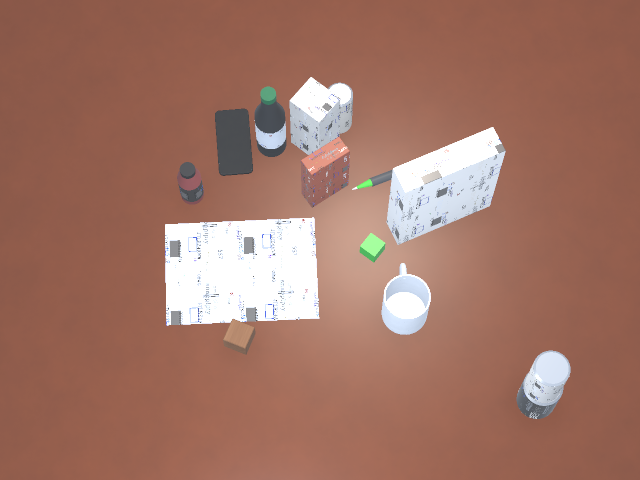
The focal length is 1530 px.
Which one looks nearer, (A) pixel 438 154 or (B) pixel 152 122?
(A) pixel 438 154

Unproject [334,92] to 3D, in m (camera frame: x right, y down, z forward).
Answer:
(0.028, -0.289, 2.994)

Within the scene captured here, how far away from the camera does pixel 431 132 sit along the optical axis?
3.111 m

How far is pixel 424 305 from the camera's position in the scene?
2.976m

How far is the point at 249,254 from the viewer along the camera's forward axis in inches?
118.84

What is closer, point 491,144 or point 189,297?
point 491,144

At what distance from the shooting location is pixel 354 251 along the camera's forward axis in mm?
3021

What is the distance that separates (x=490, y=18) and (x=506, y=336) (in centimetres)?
69.4

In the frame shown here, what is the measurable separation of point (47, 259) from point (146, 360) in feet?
0.950

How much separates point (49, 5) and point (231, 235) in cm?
64.8

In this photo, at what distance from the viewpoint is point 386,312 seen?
290.1 centimetres

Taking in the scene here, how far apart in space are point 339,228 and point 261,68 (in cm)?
38.8

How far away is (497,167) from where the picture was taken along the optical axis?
2861mm

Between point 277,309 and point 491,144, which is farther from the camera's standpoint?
point 277,309

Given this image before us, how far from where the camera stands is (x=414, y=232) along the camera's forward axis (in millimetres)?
2999

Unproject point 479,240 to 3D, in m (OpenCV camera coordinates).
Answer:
(0.316, 0.001, 3.030)

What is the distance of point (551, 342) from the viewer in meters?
2.957
